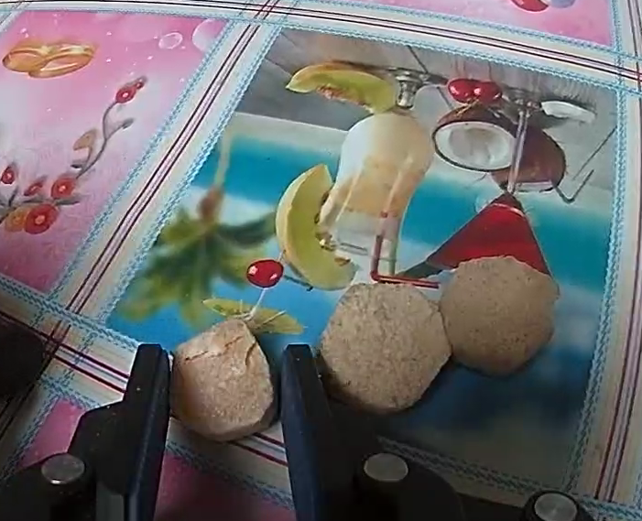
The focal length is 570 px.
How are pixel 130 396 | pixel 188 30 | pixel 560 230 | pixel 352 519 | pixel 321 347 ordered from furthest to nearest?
pixel 188 30 > pixel 560 230 > pixel 321 347 > pixel 130 396 > pixel 352 519

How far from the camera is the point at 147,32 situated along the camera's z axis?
0.207m

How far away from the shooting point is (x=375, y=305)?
0.396ft

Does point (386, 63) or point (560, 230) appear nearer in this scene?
point (560, 230)

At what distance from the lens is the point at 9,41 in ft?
0.726

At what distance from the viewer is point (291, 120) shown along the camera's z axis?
0.174 meters

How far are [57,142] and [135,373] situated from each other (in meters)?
0.113

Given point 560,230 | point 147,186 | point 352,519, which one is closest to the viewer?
point 352,519

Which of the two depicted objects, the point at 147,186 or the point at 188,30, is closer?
the point at 147,186

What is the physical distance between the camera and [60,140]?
181 mm

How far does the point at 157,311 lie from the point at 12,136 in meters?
0.103

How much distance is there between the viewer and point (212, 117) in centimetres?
17.8

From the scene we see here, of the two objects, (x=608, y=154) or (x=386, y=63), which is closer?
(x=608, y=154)

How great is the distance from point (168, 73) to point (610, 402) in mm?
177

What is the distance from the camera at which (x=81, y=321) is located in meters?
0.143

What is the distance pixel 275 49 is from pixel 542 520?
172 mm

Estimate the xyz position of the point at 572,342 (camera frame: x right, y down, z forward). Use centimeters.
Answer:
(6.2, 2.1, 12.8)

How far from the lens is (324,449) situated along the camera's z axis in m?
0.089

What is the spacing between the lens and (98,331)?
0.465 ft

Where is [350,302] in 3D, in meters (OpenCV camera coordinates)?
(0.006, 0.009, 0.122)

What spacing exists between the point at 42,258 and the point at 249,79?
0.091 metres

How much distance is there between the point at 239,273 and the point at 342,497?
0.079 meters

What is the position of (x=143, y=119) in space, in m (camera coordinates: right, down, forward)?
(-0.060, -0.048, 0.182)
